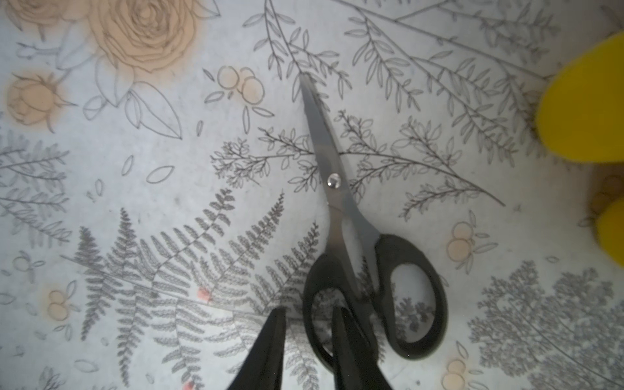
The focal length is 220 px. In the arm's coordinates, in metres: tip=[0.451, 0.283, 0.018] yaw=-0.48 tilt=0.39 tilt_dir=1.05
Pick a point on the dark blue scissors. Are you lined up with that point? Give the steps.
Dark blue scissors: at (388, 251)
Spot straight below the gripper: (310, 319)
Gap right in the image: about 0.032 m
Gap up in the image: about 0.030 m
Image right, in the arm's axes = (cos(yaw), sin(yaw)) = (cos(-0.48), sin(-0.48)) = (0.887, -0.462)
Image up, in the arm's axes = (-sin(yaw), cos(yaw)) = (0.462, 0.887)
Move = gap right * image right + gap up * image up = 0.032 * (0.887, -0.462) + 0.030 * (0.462, 0.887) = (0.042, 0.012) m
Goal = tip + move = (0.451, 0.283) + (0.042, 0.012) = (0.493, 0.295) m
Distance to move = sqrt(0.042^2 + 0.012^2) = 0.044 m
Lined up (within 0.02 m)? 0.044 >= 0.02, so no
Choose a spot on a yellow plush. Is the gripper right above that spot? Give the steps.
Yellow plush: at (566, 133)
Spot straight below the gripper: (310, 319)
Gap right in the image: about 0.089 m
Gap up in the image: about 0.072 m
Image right, in the arm's axes = (cos(yaw), sin(yaw)) = (cos(-0.48), sin(-0.48)) = (0.887, -0.462)
Image up, in the arm's axes = (-sin(yaw), cos(yaw)) = (0.462, 0.887)
Move = gap right * image right + gap up * image up = 0.089 * (0.887, -0.462) + 0.072 * (0.462, 0.887) = (0.112, 0.023) m
Goal = tip + move = (0.451, 0.283) + (0.112, 0.023) = (0.563, 0.306) m
Distance to move = sqrt(0.112^2 + 0.023^2) = 0.114 m
Lined up (within 0.02 m)? 0.114 >= 0.02, so no
